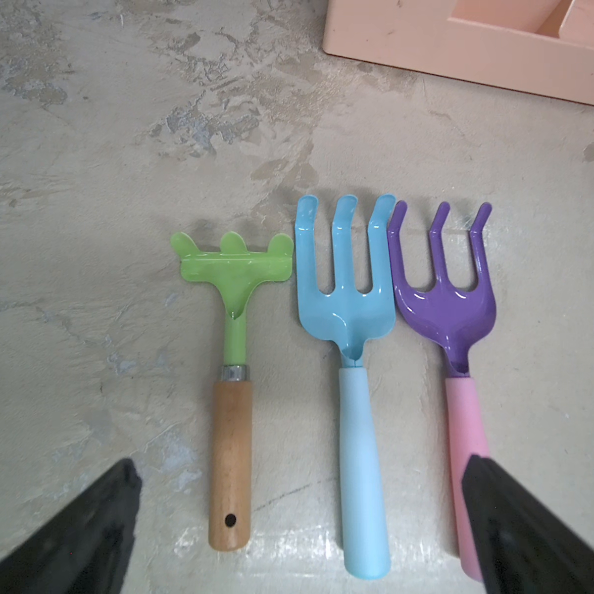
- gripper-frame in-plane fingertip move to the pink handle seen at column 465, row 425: Right 9.5 cm, then down 7.0 cm.
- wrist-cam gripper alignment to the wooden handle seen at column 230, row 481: Left 4.0 cm, then down 7.7 cm.
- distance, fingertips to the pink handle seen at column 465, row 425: 14.2 cm.
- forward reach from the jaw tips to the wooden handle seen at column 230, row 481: 5.2 cm.
